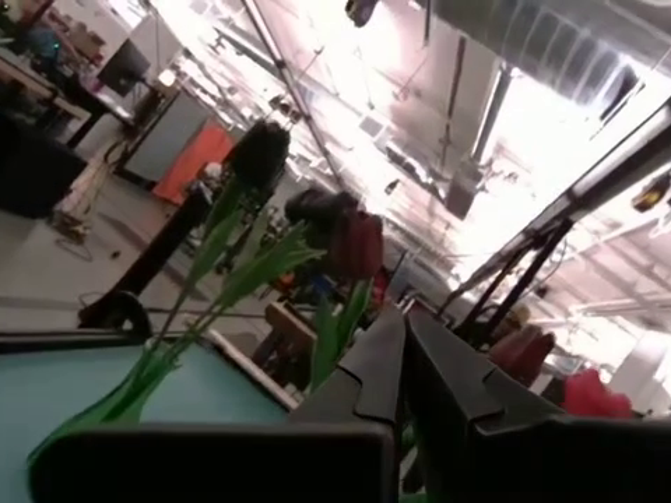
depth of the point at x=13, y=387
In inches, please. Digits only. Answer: 17.4
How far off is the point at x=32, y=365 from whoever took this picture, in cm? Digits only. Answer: 48.9
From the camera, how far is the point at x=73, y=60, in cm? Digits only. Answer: 363.1
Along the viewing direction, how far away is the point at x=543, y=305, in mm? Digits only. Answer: 4675
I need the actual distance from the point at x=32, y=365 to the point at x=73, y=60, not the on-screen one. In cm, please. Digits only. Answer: 391.8
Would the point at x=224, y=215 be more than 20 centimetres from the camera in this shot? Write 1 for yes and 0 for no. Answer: 1
